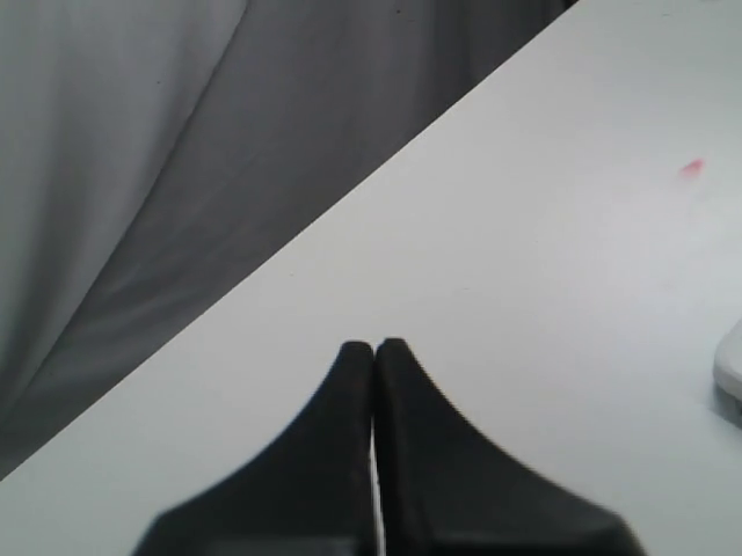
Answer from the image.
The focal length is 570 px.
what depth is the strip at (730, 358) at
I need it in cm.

34.5 cm.

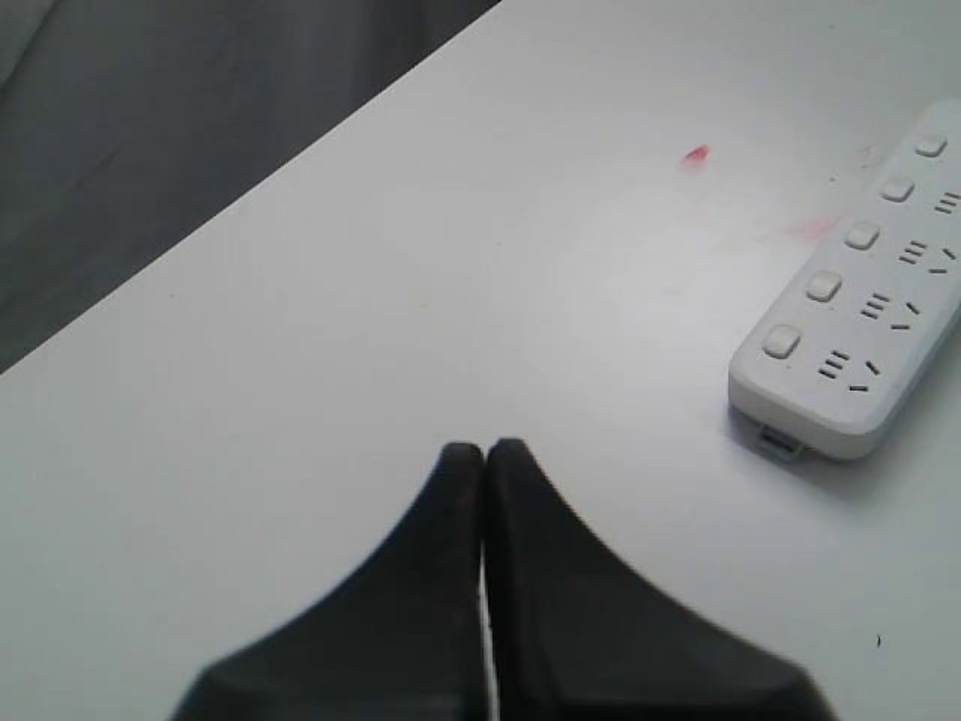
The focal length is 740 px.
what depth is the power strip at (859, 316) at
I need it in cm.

36.3 cm.

